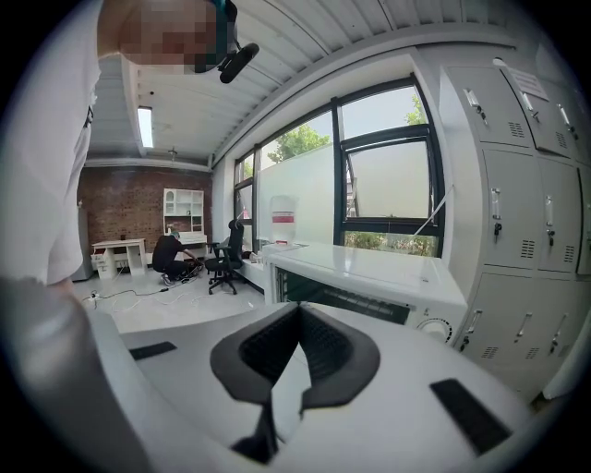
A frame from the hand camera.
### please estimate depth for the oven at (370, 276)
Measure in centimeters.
22.0 cm

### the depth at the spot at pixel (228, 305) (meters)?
1.697 m

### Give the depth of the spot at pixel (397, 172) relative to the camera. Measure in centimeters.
111.0 cm

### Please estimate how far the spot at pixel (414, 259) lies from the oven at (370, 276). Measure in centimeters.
19.9 cm

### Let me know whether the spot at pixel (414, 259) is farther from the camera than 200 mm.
yes

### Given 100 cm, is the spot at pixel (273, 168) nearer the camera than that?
no

